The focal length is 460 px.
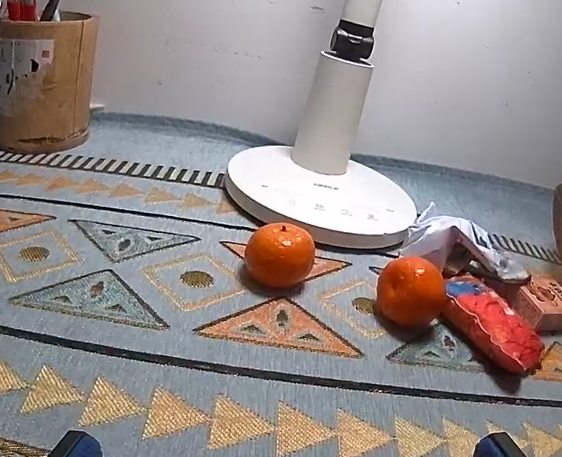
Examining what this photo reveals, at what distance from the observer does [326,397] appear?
0.638 feet

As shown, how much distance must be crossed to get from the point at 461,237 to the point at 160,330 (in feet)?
0.666

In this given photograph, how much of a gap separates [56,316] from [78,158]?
8.05 inches

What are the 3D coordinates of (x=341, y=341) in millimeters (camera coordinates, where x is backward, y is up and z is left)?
(-231, -59, -32)

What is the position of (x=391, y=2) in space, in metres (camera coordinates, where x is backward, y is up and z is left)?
(-0.390, 0.221, -0.104)

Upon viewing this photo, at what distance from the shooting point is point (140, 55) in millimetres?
414

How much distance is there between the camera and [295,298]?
0.838 ft

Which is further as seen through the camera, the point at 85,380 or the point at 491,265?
the point at 491,265

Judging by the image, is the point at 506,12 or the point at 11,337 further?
the point at 506,12

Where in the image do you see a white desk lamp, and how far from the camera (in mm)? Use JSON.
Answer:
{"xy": [323, 197], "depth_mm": 344}

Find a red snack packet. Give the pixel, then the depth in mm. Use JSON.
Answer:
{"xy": [492, 324], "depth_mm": 240}

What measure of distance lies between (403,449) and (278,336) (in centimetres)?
8.4

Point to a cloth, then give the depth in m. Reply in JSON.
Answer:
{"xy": [459, 245], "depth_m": 0.297}

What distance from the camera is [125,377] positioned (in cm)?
18.0

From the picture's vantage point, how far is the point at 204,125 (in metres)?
0.448

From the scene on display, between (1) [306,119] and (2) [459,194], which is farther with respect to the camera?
(2) [459,194]

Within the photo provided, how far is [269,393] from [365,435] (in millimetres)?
46

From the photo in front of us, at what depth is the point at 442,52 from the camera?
412mm

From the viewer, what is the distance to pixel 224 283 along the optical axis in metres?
0.254

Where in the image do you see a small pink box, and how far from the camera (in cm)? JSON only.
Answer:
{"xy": [548, 302], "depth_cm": 28.1}

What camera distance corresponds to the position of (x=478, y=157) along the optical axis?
461 millimetres
